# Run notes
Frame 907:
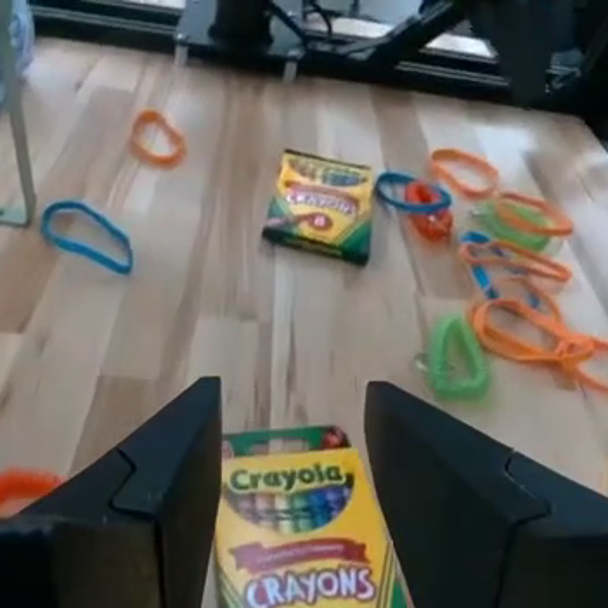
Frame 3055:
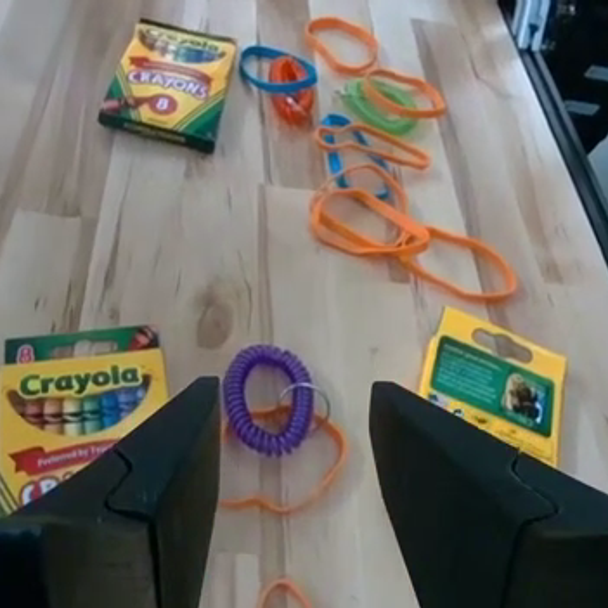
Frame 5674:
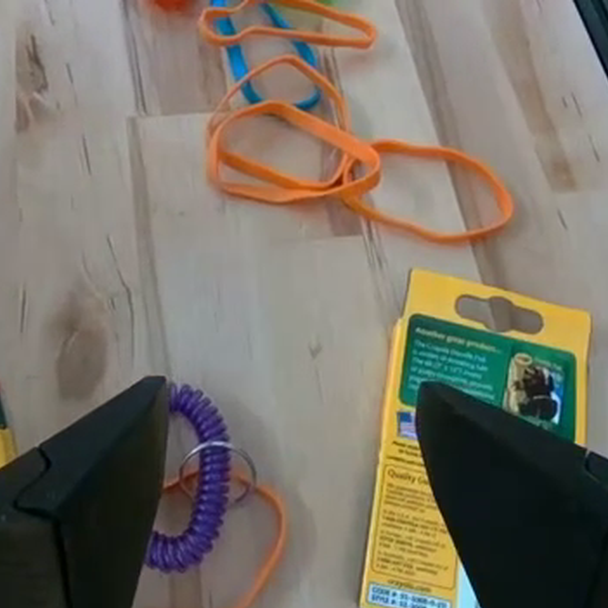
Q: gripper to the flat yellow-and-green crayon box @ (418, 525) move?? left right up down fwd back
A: right by 1.8 inches / down by 2.6 inches / forward by 1.9 inches
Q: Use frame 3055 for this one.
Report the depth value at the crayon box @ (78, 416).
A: approx. 9.3 inches
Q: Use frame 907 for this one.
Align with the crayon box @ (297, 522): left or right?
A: right
